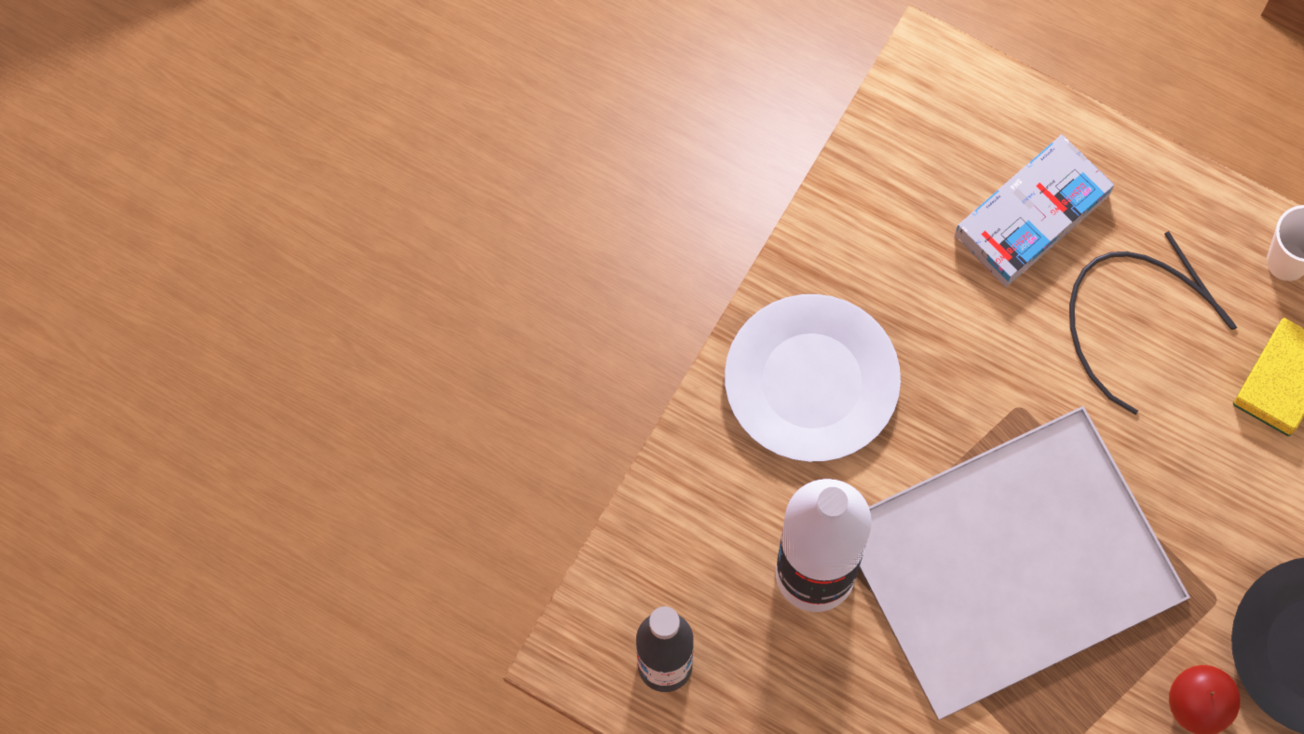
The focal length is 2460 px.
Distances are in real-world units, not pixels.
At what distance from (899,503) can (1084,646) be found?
25.5cm

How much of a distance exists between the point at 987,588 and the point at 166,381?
157.1cm

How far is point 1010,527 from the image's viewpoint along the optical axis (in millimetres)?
2722

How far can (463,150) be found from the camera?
3.897 m

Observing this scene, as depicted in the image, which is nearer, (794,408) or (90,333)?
(794,408)

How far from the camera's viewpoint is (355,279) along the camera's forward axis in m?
3.831

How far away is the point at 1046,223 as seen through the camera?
2.797 meters

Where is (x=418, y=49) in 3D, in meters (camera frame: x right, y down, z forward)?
(-0.375, -0.510, 3.951)

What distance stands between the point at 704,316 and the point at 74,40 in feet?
3.671

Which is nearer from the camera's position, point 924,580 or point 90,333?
point 924,580

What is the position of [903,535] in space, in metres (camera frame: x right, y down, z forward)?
(0.278, 0.186, 2.720)

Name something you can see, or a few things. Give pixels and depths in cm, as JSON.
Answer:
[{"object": "sponge", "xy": [1277, 381], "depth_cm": 274.5}]

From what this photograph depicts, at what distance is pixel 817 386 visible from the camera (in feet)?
9.099

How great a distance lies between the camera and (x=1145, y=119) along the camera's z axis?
3.903 meters

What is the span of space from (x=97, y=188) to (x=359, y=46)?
47.5 cm

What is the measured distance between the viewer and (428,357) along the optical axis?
379.1 centimetres

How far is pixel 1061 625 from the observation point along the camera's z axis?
2.688 metres
